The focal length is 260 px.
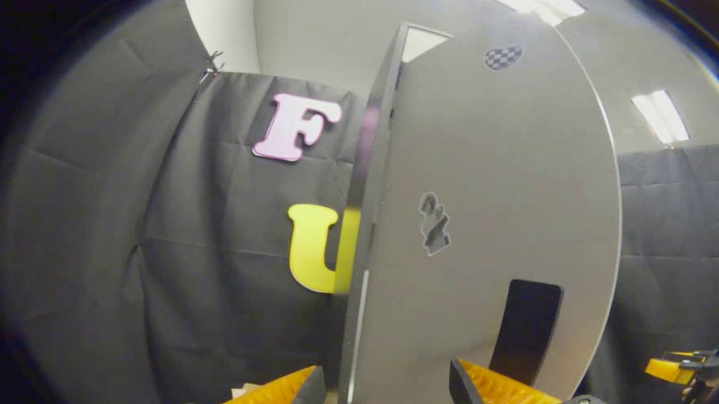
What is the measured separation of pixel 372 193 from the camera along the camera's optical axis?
36.1 centimetres

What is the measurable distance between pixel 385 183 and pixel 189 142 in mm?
900

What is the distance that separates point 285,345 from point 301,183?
69.6 cm

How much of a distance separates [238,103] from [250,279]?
0.841m

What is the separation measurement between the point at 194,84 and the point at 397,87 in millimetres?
1035

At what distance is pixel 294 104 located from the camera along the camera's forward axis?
1.069 meters

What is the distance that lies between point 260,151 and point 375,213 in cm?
77.1

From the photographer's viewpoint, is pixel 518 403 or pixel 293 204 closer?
pixel 518 403

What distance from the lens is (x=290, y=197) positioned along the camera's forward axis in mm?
948

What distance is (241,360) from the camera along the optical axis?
68.3 cm

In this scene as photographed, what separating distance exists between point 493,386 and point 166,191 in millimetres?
1049

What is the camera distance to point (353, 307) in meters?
0.323

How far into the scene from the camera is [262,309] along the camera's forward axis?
2.555 ft

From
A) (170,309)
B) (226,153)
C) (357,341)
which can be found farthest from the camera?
(226,153)

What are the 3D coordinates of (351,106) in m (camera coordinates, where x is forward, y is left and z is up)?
(1.172, 0.046, 0.528)

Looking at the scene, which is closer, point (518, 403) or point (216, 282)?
point (518, 403)

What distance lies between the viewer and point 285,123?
3.372ft

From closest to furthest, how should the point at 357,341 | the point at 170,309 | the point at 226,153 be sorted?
the point at 357,341, the point at 170,309, the point at 226,153

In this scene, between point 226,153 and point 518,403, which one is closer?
point 518,403

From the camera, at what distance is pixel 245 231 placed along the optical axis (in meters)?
0.846

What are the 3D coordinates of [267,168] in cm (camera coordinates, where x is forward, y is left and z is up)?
(94.7, 35.4, 15.5)

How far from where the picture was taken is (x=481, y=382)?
88 millimetres

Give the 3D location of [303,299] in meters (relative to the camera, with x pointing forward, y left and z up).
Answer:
(0.847, 0.210, -0.391)
